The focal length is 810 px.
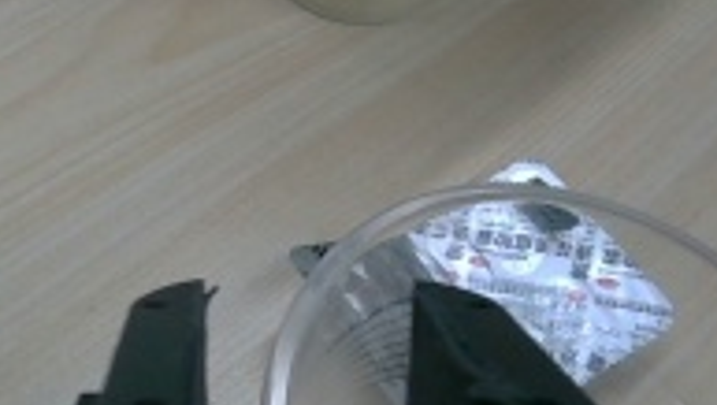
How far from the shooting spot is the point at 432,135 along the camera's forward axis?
0.252m

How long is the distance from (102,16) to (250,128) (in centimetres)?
6.4

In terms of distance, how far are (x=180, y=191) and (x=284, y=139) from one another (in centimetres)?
3.7

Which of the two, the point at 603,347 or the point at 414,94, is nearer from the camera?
the point at 603,347

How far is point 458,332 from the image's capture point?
9.4 cm

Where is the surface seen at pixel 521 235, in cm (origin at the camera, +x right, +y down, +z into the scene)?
(4.1, 0.9, 21.6)

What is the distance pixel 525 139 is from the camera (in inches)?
10.21

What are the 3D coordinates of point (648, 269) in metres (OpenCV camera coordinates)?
(0.080, 0.019, 0.237)

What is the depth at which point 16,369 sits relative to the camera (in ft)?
0.577

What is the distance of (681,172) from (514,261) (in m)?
0.082

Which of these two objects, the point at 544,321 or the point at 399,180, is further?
the point at 399,180

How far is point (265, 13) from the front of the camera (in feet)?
0.893

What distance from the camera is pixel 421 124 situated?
25.4cm

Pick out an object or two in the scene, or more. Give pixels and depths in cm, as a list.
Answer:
- silver pill blister pack [547,273]: 21.1 cm

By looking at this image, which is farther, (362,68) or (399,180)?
(362,68)

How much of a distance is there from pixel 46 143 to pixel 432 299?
15.1cm

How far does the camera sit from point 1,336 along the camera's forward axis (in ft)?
0.592

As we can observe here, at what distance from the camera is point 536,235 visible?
0.711ft
